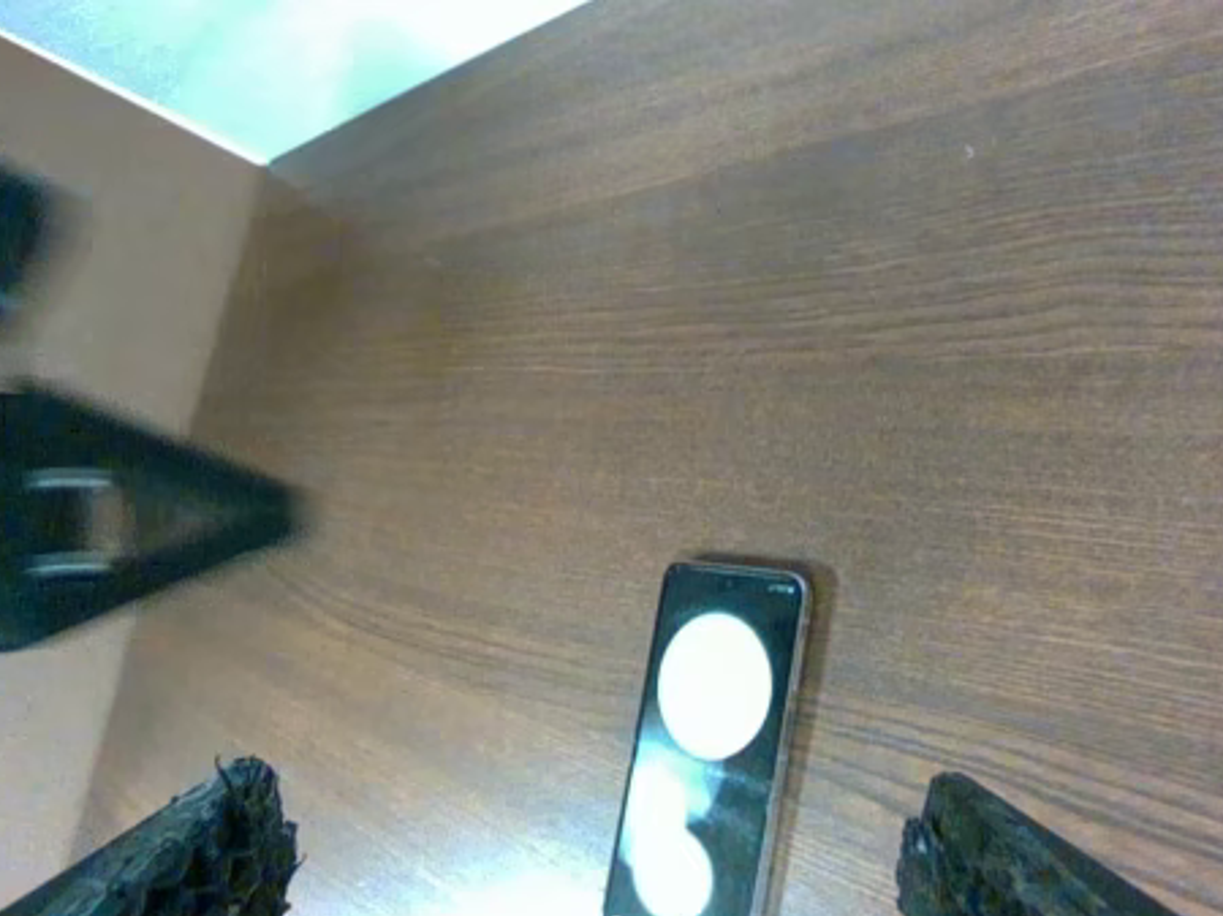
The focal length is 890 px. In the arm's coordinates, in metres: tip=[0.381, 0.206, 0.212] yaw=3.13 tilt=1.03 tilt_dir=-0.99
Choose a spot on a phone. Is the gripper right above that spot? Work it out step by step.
Phone: pixel (688, 868)
Spot straight below the gripper: (1148, 820)
Error right in the image ≈ -0.159 m
Error up in the image ≈ -0.018 m
Image right, in the arm's axes = (cos(yaw), sin(yaw)) = (cos(3.13), sin(3.13)) = (-1.000, 0.012)
Image up, in the arm's axes = (-sin(yaw), cos(yaw)) = (-0.012, -1.000)
Move = error right × image right + error up × image up = -0.159 × (-1.000, 0.012) + (-0.018) × (-0.012, -1.000) = (0.159, 0.016) m
Target = tip + move = (0.381, 0.206) + (0.159, 0.016) = (0.540, 0.222) m
Distance to move = √(0.159² + 0.016²) = 0.160 m
Lined up (within 0.02 m)? 0.160 ≥ 0.02, so no
